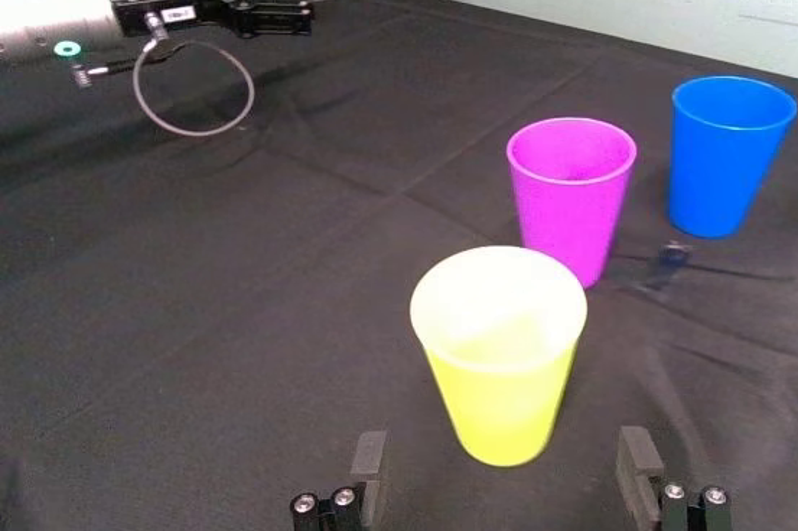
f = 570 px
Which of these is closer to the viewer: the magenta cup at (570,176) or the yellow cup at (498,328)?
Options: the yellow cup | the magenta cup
the yellow cup
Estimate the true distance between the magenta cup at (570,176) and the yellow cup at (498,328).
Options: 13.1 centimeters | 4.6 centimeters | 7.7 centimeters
13.1 centimeters
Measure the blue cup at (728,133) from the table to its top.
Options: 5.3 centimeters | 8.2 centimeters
8.2 centimeters
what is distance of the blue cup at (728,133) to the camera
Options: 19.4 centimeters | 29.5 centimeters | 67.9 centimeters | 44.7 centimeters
29.5 centimeters
